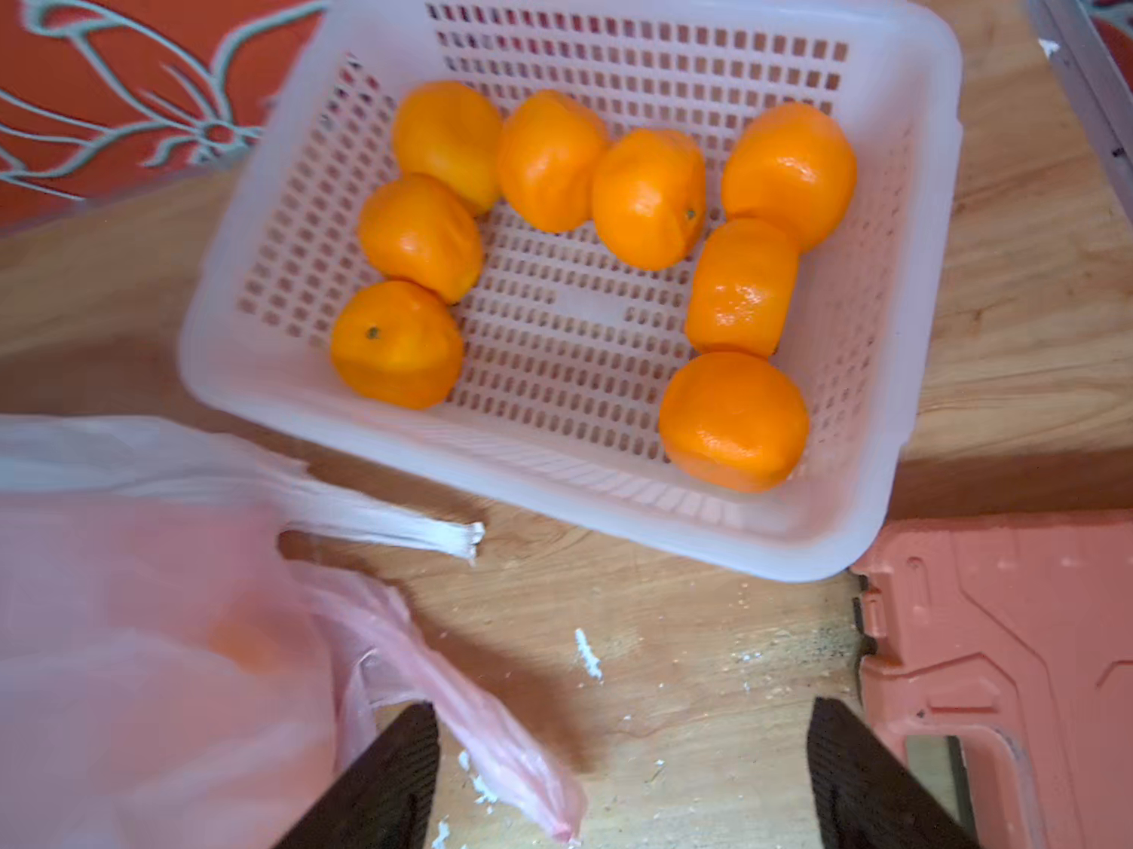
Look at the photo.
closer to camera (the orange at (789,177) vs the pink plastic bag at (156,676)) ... pink plastic bag
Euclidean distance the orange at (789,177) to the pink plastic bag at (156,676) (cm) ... 36
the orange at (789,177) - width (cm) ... 7
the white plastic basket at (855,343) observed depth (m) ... 0.24
